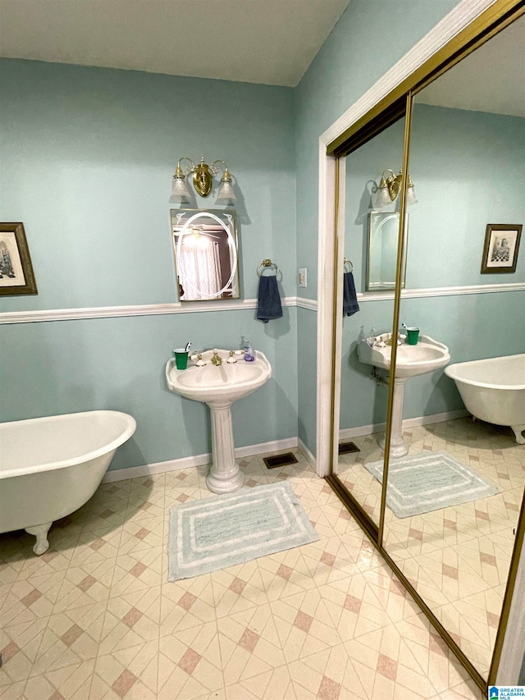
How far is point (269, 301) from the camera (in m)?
2.14
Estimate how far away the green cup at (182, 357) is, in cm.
202.7
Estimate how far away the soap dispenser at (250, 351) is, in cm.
213.7
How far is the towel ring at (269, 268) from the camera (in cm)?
215.8
